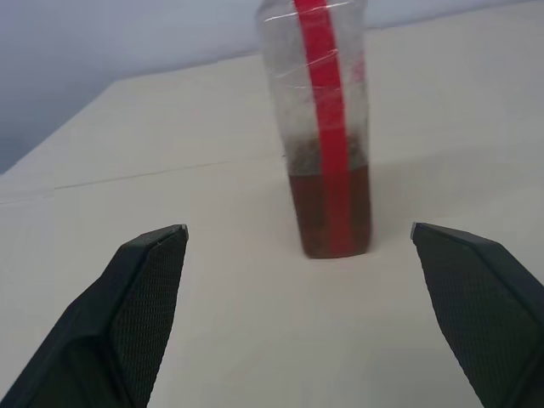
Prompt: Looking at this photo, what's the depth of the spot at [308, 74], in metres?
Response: 0.144 metres

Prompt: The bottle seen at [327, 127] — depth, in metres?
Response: 0.155 metres

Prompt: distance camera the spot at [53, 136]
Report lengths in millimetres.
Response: 438 millimetres

